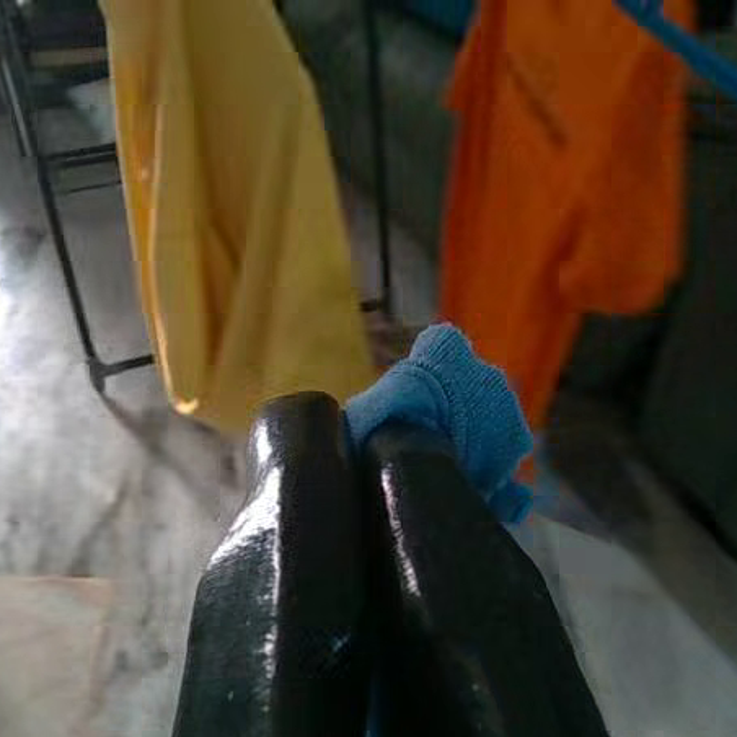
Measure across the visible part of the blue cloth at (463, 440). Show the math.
True size ≈ 2.8 cm
Edge pixels: (389, 369), (529, 503)
Size in pixels = √((529 - 389)² + (503 - 369)²) = 194 px
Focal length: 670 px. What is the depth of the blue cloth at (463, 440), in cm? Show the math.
Distance = focal length · true size / size in pixels = 670 · 2.8 / 194 = 9.7 cm
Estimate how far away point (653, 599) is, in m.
0.862
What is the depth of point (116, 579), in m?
0.865
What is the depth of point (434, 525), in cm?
6.4
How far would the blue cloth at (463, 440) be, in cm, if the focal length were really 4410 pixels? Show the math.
Distance = focal length · true size / size in pixels = 4410 · 2.8 / 194 = 63.6 cm
